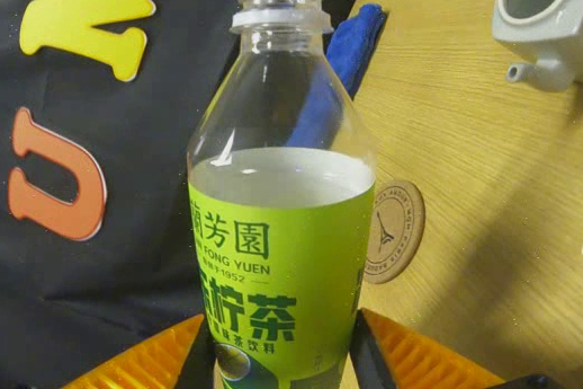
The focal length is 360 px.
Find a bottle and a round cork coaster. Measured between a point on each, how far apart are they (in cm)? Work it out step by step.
Bottle: pixel (280, 148), depth ≈ 9.3 cm
Round cork coaster: pixel (395, 232), depth ≈ 26.8 cm
Offset across the image ≈ 11.0 cm
Depth offset = 26.8 − 9.3 = 17.5 cm
Total distance = √(offset across the image² + depth offset²) = √(11.0² + 17.5²) = 20.7 cm
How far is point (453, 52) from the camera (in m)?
0.28
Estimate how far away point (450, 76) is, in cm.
27.2
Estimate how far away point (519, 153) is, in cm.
18.0
